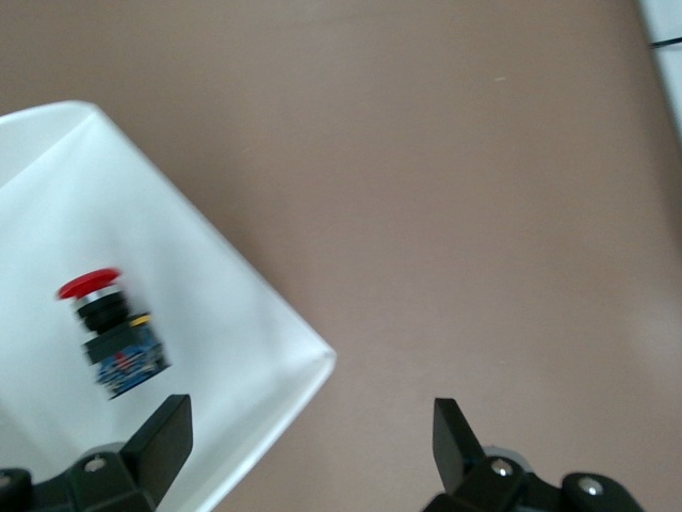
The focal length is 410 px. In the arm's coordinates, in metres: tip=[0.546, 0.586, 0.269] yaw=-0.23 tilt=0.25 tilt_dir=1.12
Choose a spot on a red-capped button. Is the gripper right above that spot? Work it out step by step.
Red-capped button: pixel (98, 280)
Spot straight below the gripper: (317, 363)
Error right in the image ≈ -0.142 m
Error up in the image ≈ 0.060 m
Image right, in the arm's axes = (cos(yaw), sin(yaw)) = (cos(-0.23), sin(-0.23)) = (0.974, -0.228)
Image up, in the arm's axes = (-sin(yaw), cos(yaw)) = (0.228, 0.974)
Move = error right * image right + error up * image up = -0.142 * (0.974, -0.228) + 0.060 * (0.228, 0.974) = (-0.125, 0.091) m
Goal = tip + move = (0.546, 0.586) + (-0.125, 0.091) = (0.421, 0.677) m
Distance to move = sqrt((-0.125)^2 + 0.091^2) = 0.155 m
Lined up (within 0.02 m)? 0.155 >= 0.02, so no
